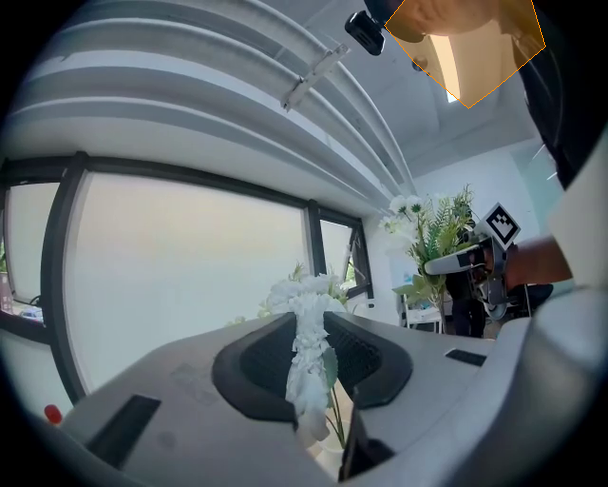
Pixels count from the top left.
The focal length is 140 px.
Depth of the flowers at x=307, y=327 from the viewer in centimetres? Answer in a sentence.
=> That's 10.6 centimetres.
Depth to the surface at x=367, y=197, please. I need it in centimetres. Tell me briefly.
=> 116.4 centimetres.
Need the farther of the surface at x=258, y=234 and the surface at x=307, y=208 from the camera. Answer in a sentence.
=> That would be the surface at x=307, y=208.
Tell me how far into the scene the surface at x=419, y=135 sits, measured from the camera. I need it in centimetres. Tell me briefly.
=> Looks like 166.8 centimetres.
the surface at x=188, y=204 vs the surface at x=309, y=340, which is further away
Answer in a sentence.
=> The surface at x=188, y=204 lies farther out.
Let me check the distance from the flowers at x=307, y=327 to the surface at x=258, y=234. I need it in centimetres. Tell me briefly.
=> Close to 71.4 centimetres.
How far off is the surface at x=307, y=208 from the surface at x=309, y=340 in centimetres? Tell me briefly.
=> Somewhere around 97.0 centimetres.
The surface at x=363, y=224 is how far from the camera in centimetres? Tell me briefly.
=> Around 151.6 centimetres.
